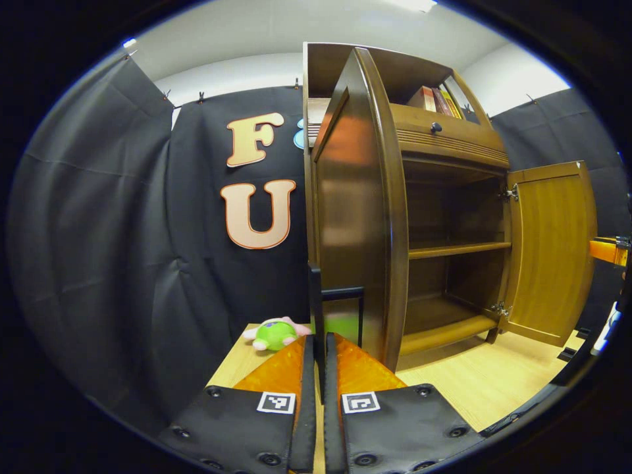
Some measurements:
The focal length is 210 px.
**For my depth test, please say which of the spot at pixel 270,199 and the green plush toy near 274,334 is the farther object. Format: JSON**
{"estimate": "spot at pixel 270,199"}

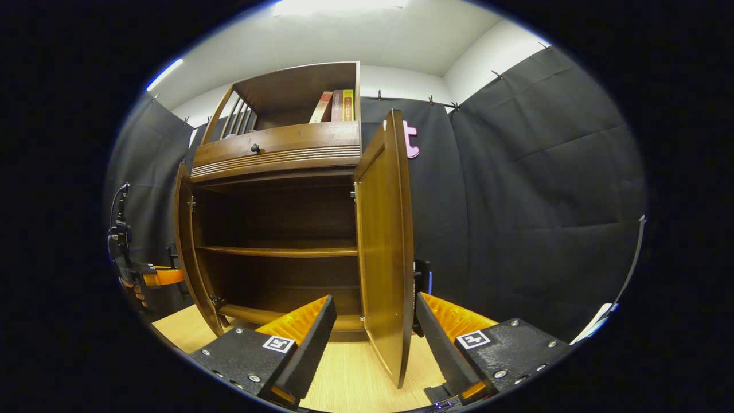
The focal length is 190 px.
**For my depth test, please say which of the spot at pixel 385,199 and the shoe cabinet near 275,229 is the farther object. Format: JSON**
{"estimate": "shoe cabinet near 275,229"}

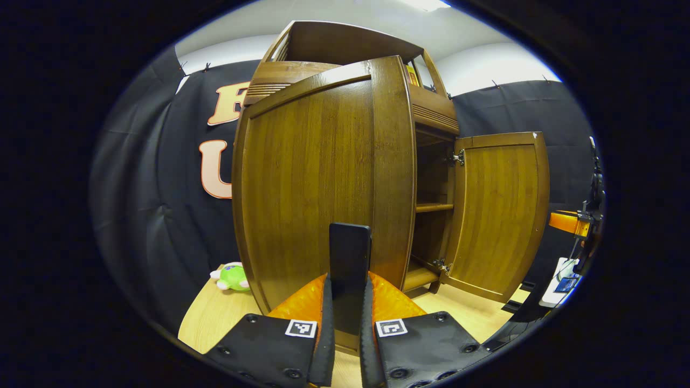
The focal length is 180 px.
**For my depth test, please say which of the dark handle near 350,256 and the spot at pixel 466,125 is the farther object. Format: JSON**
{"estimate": "spot at pixel 466,125"}

